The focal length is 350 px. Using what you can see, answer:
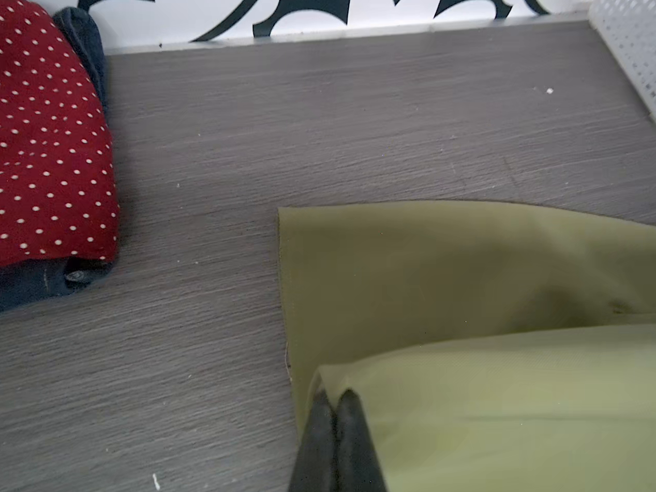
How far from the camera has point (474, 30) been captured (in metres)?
0.434

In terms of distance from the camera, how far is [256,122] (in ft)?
1.160

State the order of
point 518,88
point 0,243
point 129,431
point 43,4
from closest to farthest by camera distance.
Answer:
point 0,243, point 129,431, point 43,4, point 518,88

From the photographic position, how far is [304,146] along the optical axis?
1.150 feet

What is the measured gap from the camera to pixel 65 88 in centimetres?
28.6

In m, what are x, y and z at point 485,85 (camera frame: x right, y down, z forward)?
(0.190, -0.182, 0.405)

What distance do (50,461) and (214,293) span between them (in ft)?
0.475

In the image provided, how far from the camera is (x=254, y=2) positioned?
38.3 centimetres

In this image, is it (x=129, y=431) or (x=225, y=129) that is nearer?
(x=129, y=431)

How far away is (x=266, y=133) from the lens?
350 mm

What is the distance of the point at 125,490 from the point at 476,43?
0.543m

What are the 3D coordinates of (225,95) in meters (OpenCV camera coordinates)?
(-0.108, -0.150, 0.360)

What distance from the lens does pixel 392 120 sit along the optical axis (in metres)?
0.373

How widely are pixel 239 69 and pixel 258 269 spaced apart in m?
0.216

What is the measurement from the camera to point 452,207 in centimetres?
34.5

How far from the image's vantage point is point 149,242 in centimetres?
30.2

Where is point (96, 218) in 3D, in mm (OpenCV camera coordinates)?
(-173, -20, 260)

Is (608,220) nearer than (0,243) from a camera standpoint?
No

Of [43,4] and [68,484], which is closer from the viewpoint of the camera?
[68,484]

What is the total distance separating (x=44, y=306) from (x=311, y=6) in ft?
1.295

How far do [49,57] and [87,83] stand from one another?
0.034m

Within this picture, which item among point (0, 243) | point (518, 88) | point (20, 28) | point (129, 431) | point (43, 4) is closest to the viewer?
point (0, 243)

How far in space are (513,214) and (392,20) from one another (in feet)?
0.938
